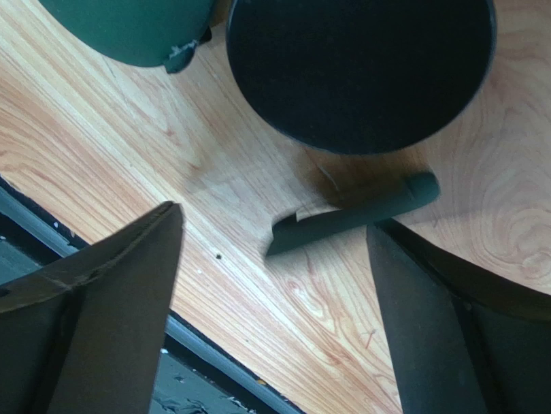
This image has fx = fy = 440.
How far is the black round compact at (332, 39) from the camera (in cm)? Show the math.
True span: about 4.3 cm
Opposite edges: (227, 39), (494, 39)
Span in the image = 494 - 227 = 267 px
Distance = focal length * true span / span in the image = 440 * 4.3 / 267 = 7.1 cm
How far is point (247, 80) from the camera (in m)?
0.081
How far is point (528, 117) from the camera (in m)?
0.113
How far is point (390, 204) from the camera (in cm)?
13.5
